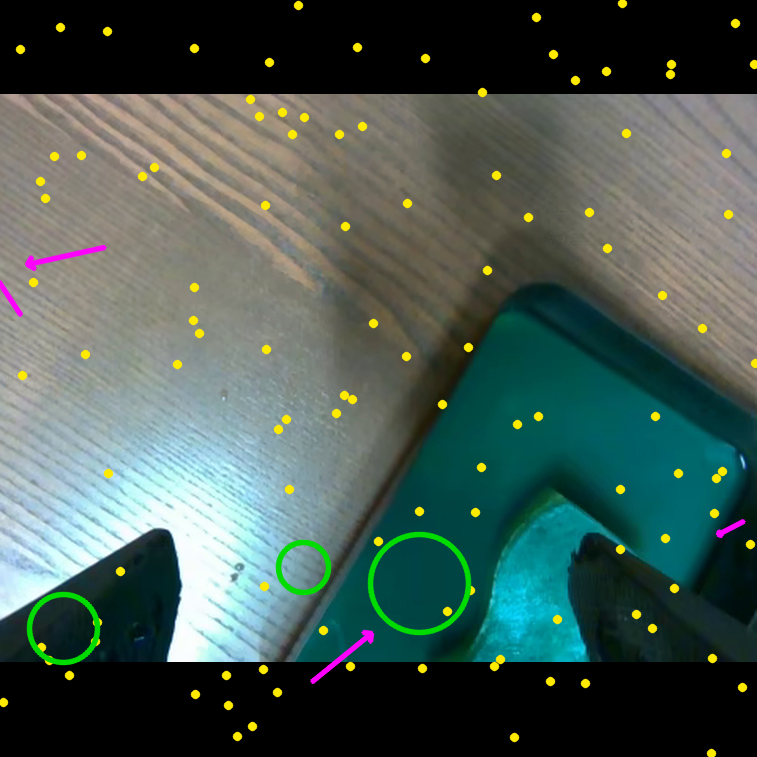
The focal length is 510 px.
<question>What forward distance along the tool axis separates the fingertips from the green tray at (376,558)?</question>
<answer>122 millimetres</answer>
